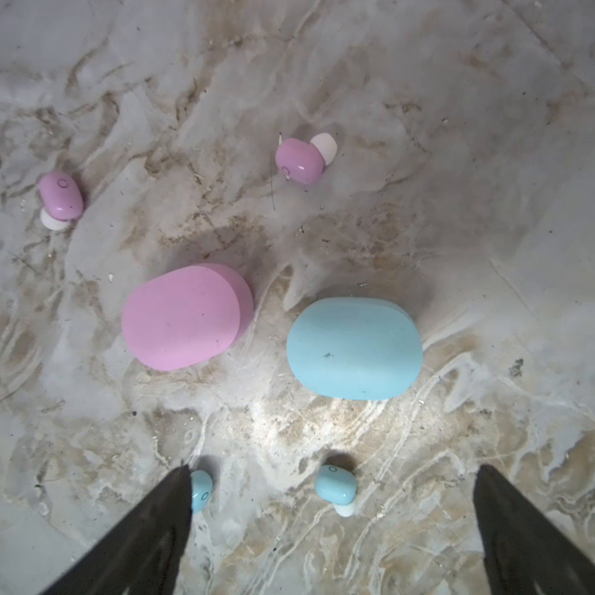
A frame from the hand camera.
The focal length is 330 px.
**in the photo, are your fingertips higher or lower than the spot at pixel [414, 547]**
Higher

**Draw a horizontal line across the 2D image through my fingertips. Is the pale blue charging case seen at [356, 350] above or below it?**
Above

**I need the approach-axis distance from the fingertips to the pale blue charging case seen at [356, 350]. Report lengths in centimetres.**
Roughly 5.4 cm

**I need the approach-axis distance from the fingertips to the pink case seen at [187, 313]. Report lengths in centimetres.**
Roughly 6.7 cm

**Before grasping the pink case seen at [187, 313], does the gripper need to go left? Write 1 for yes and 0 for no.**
1

